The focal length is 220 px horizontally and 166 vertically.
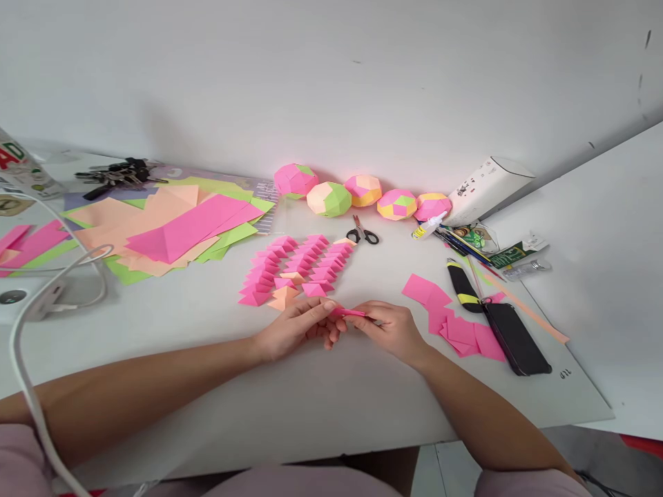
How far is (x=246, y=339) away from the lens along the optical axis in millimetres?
261

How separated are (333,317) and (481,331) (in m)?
0.286

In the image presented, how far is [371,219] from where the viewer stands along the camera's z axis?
0.528 m

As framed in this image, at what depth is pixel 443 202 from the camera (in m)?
0.507

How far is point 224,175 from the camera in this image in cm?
51.8

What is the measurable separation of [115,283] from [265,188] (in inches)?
13.64

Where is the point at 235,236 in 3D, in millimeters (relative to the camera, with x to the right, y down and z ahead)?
(-171, -28, 407)

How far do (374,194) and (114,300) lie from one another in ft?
1.603

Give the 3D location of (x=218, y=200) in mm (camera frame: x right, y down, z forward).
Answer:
(-225, -127, 457)

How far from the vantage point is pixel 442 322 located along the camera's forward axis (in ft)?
1.228

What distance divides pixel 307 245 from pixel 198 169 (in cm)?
35.5

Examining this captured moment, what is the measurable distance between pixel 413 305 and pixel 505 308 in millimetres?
195

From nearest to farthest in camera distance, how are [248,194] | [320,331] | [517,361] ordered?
[320,331] → [517,361] → [248,194]

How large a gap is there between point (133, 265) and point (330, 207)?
34.0 cm

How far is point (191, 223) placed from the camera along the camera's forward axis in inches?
16.04

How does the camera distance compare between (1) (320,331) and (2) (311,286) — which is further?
(2) (311,286)

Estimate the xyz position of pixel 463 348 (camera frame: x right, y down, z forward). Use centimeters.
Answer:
(22.0, 22.0, 34.9)

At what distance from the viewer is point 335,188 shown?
43.0cm

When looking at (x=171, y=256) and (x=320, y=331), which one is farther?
(x=171, y=256)

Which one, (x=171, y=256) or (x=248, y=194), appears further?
(x=248, y=194)

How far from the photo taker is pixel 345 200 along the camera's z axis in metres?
0.444

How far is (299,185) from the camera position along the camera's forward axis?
0.460 metres

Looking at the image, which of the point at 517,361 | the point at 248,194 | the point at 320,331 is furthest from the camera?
the point at 248,194
